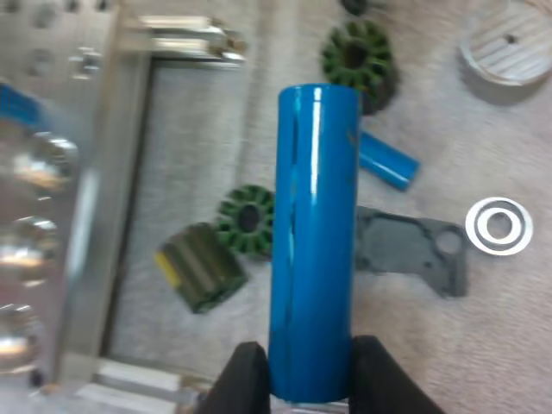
> Imagine the robot picked up the blue cylinder seen at (316,242) and placed it at the dark block seen at (200,270). Would it have moved the object closer to the camera or farther from the camera?
farther
> In image coordinates, is the blue cylinder seen at (316,242) located right or left of the dark block seen at (200,270)?
right
> In this gripper camera view, is the dark block seen at (200,270) narrow enough to fit between fingers that open to 5 centimeters? (yes/no)
Yes.
